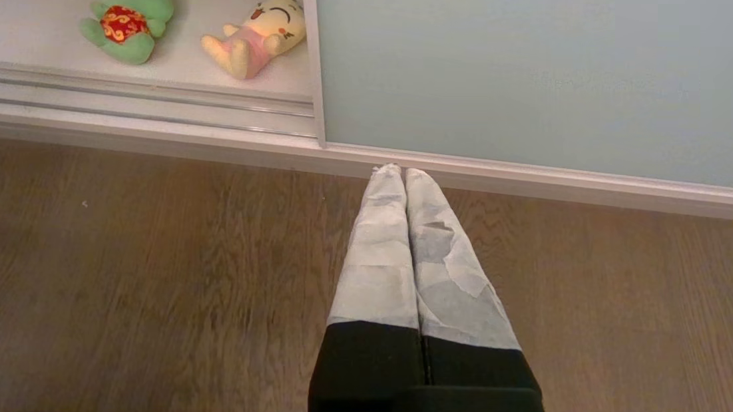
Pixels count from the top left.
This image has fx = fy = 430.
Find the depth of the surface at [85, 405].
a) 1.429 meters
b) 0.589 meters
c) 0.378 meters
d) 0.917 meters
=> b
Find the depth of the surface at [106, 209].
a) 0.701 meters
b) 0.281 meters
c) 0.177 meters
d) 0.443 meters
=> a
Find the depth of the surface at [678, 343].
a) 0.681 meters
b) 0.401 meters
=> a
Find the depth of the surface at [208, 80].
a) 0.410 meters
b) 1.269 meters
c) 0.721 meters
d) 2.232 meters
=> c
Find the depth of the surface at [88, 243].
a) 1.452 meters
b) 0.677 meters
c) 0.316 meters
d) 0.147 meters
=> b
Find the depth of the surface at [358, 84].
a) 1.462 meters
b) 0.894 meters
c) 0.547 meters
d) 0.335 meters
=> c
